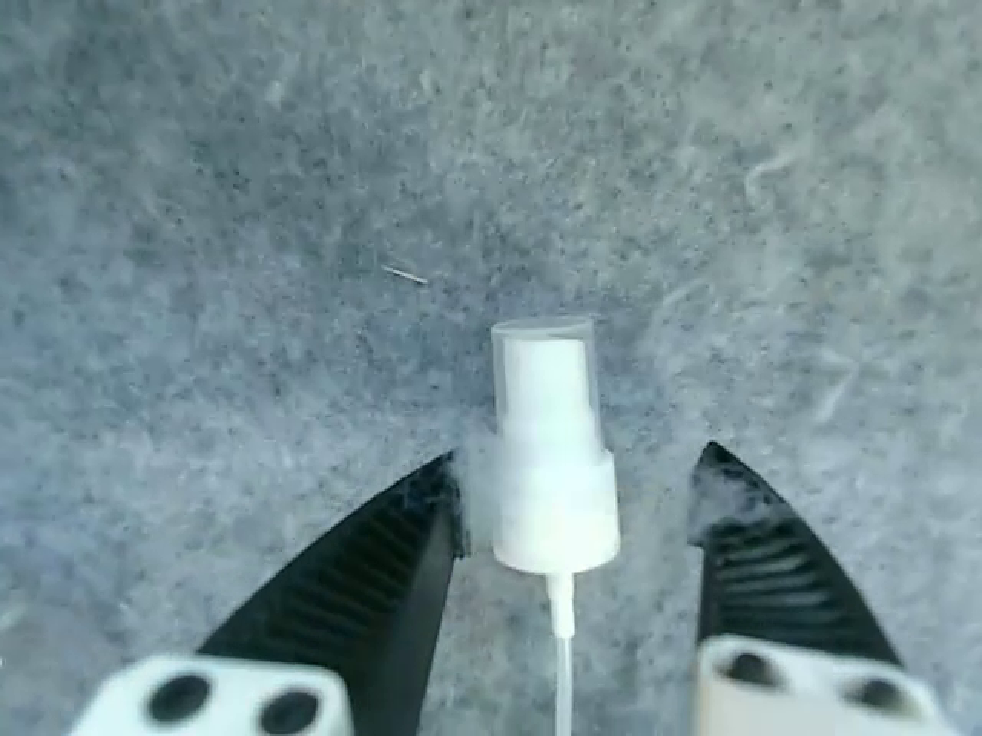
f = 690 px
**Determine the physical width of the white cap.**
1.7 centimetres

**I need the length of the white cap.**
4.2 centimetres

